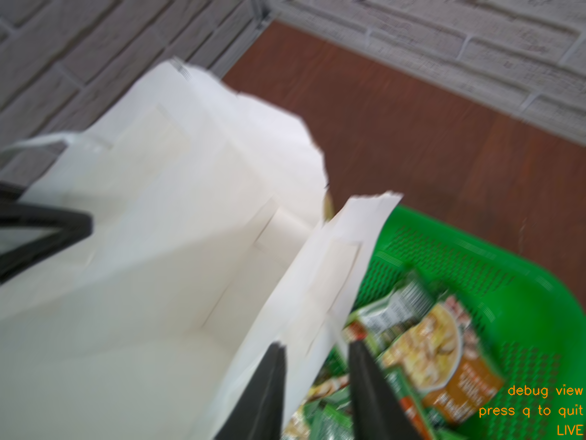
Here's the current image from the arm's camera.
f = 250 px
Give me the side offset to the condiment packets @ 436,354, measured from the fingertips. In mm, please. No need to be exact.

Looks like 134mm to the right.

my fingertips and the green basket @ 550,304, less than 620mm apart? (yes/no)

yes

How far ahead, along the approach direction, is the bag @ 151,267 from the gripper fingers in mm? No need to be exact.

Looks like 127mm.

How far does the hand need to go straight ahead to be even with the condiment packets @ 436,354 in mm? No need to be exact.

Approx. 130mm.

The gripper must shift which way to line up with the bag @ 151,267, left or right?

Left, as far as I can tell.

